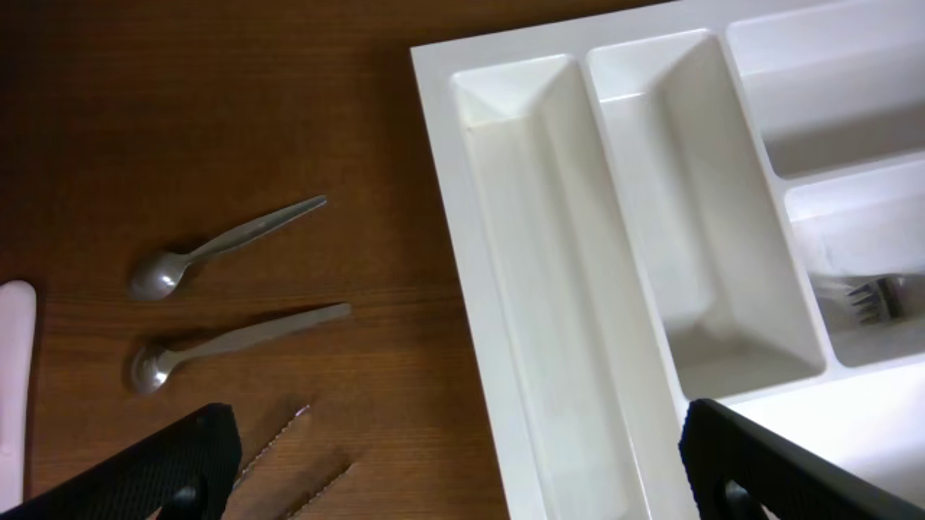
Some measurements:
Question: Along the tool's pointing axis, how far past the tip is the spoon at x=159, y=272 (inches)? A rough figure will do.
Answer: 7 inches

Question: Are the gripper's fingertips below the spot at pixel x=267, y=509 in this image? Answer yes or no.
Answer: No

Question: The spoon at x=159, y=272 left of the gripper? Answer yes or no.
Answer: Yes

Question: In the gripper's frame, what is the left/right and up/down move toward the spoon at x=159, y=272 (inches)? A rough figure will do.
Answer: 7 inches to the left, 2 inches down

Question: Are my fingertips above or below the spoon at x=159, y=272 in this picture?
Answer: Below

